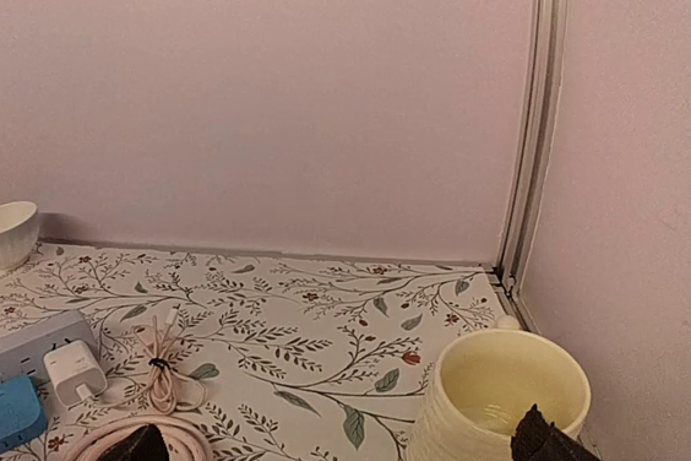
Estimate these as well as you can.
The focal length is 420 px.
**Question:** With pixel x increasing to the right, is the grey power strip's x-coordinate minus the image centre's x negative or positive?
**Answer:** Negative

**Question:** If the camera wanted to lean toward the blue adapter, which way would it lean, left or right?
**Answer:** Left

